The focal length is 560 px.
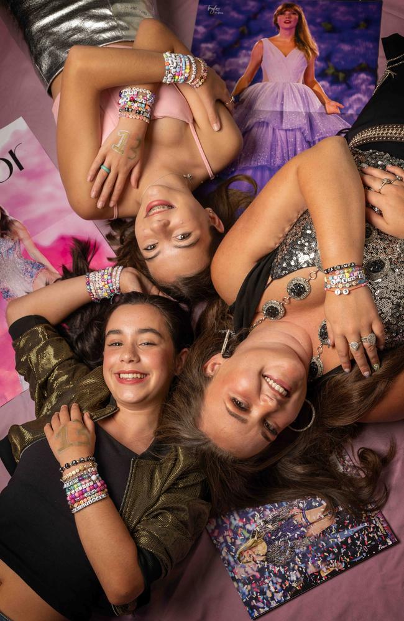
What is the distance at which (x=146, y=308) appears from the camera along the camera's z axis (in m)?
2.18

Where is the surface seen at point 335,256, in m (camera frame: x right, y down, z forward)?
(0.42, -0.17, 1.76)

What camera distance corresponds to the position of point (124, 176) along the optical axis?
235 cm

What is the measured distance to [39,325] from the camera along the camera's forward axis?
2.42 m

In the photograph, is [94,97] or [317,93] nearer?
[94,97]

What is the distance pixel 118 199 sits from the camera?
8.00 feet

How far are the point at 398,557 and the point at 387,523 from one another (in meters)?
0.13

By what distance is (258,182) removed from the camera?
2758mm

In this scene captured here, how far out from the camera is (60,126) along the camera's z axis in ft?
7.86

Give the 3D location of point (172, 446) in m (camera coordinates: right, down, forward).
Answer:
(-0.11, 0.49, 2.01)

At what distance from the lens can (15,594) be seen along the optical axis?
1864 millimetres

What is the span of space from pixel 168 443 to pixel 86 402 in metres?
0.37

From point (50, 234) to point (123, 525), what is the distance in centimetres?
147

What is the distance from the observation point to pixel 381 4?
2.91 metres

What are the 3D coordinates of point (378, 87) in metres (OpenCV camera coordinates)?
(0.74, -0.93, 2.33)

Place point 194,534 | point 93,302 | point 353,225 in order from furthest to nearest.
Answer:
point 93,302
point 194,534
point 353,225

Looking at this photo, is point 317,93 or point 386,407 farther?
point 317,93

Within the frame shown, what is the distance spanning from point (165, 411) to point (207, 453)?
0.25 meters

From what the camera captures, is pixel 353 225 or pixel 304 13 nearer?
pixel 353 225

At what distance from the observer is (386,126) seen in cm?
210

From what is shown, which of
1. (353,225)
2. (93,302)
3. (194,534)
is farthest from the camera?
(93,302)

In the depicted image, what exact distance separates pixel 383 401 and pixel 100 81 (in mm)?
1714

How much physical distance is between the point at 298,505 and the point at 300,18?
2403 millimetres
